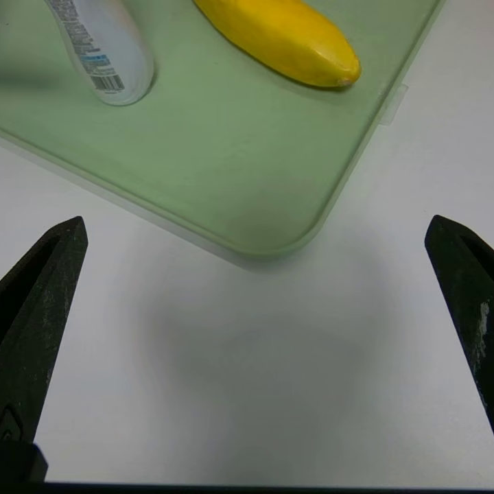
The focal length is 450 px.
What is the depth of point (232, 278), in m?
0.235
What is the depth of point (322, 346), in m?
0.214
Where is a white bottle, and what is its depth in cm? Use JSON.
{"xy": [110, 55], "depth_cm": 25.0}
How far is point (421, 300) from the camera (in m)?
0.213
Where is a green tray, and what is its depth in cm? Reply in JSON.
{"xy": [229, 153], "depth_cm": 26.0}
